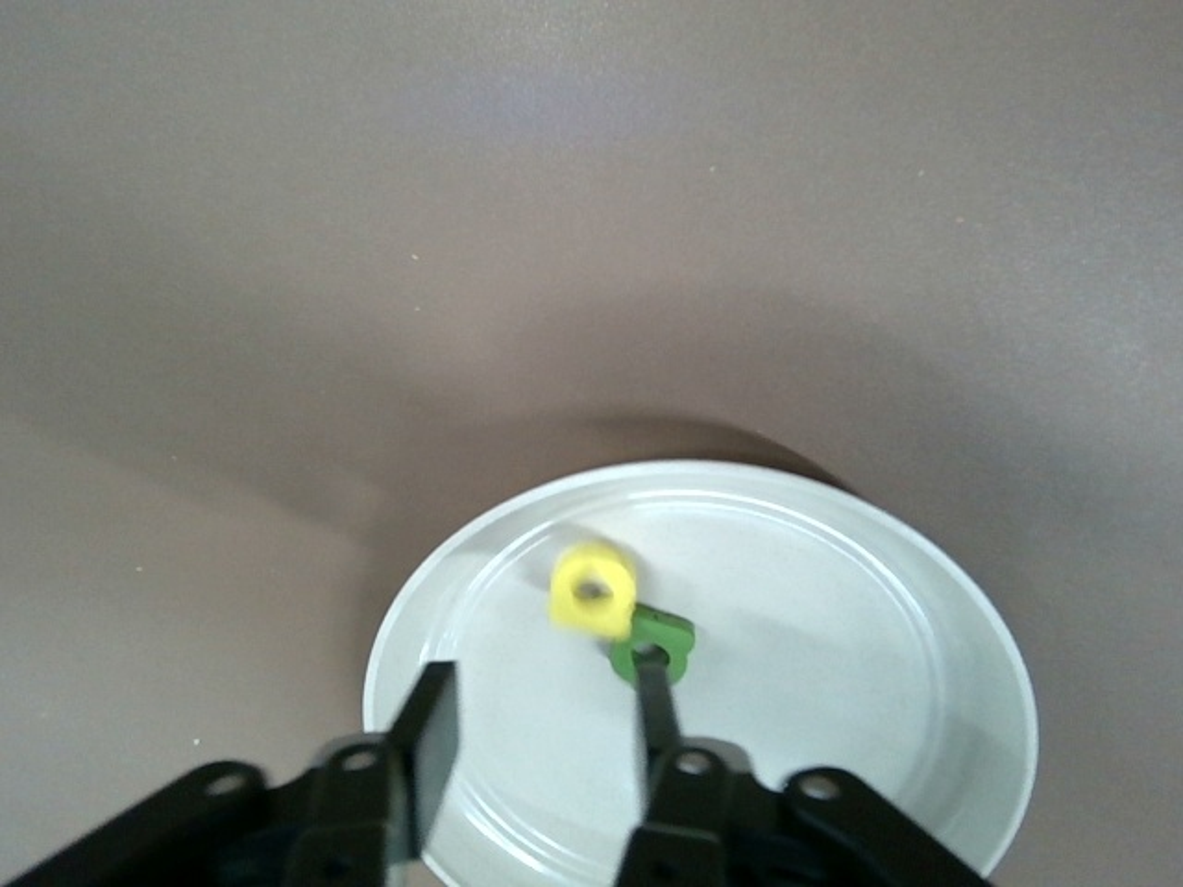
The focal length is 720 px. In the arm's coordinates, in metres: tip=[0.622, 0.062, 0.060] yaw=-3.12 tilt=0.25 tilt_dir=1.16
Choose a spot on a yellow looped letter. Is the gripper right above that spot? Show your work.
Yellow looped letter: at (594, 592)
Where the gripper would land: (574, 597)
Gap right in the picture ≈ 0.005 m
Gap up in the picture ≈ -0.001 m
Picture right, in the arm's axes = (cos(yaw), sin(yaw)) = (cos(-3.12), sin(-3.12)) = (-1.000, -0.022)
Picture up, in the arm's axes = (-sin(yaw), cos(yaw)) = (0.022, -1.000)
Move = gap right × picture right + gap up × picture up = 0.005 × (-1.000, -0.022) + (-0.001) × (0.022, -1.000) = (-0.005, 0.001) m
New position = tip + move = (0.622, 0.062) + (-0.005, 0.001) = (0.617, 0.063) m
Length of the move = √((-0.005)² + 0.001²) = 0.005 m
Lined up (within 0.02 m)? 0.005 < 0.02, so yes
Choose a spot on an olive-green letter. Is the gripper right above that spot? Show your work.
Olive-green letter: at (658, 642)
Where the gripper would land: (574, 597)
Gap right in the picture ≈ 0.025 m
Gap up in the picture ≈ -0.018 m
Picture right, in the arm's axes = (cos(yaw), sin(yaw)) = (cos(-3.12), sin(-3.12)) = (-1.000, -0.022)
Picture up, in the arm's axes = (-sin(yaw), cos(yaw)) = (0.022, -1.000)
Move = gap right × picture right + gap up × picture up = 0.025 × (-1.000, -0.022) + (-0.018) × (0.022, -1.000) = (-0.025, 0.017) m
New position = tip + move = (0.622, 0.062) + (-0.025, 0.017) = (0.597, 0.079) m
Length of the move = √((-0.025)² + 0.017²) = 0.030 m
Lined up (within 0.02 m)? 0.030 ≥ 0.02, so no
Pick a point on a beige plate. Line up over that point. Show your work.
Beige plate: at (871, 645)
Where the gripper would land: (574, 597)
Gap right in the picture ≈ 0.088 m
Gap up in the picture ≈ -0.017 m
Picture right, in the arm's axes = (cos(yaw), sin(yaw)) = (cos(-3.12), sin(-3.12)) = (-1.000, -0.022)
Picture up, in the arm's axes = (-sin(yaw), cos(yaw)) = (0.022, -1.000)
Move = gap right × picture right + gap up × picture up = 0.088 × (-1.000, -0.022) + (-0.017) × (0.022, -1.000) = (-0.088, 0.015) m
New position = tip + move = (0.622, 0.062) + (-0.088, 0.015) = (0.534, 0.077) m
Length of the move = √((-0.088)² + 0.015²) = 0.089 m
Lined up to begin with (within 0.02 m)? 0.089 ≥ 0.02, so no
